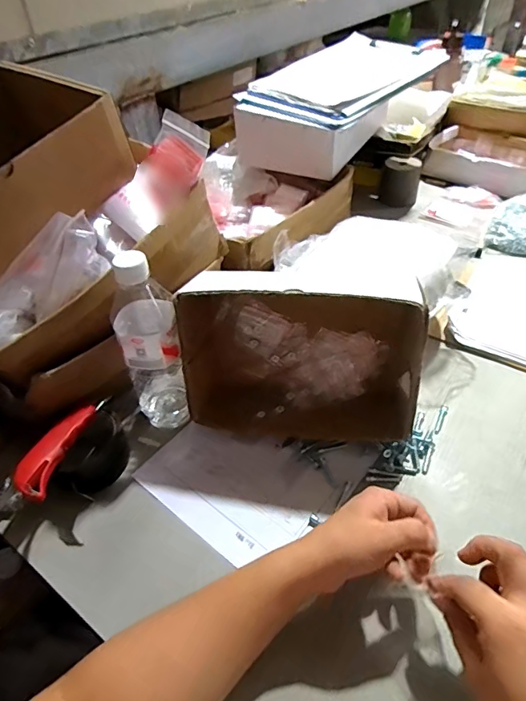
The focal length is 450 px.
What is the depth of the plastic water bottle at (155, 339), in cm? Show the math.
Endpoints: (133, 250), (160, 429)
Real span ≈ 20.2 cm
Apparent span = sqrt((160 - 133)^2 + (429 - 250)^2) = 181 px
Distance from the camera = focal length * real span / apparent span = 450 * 20.2 / 181 = 50.2 cm
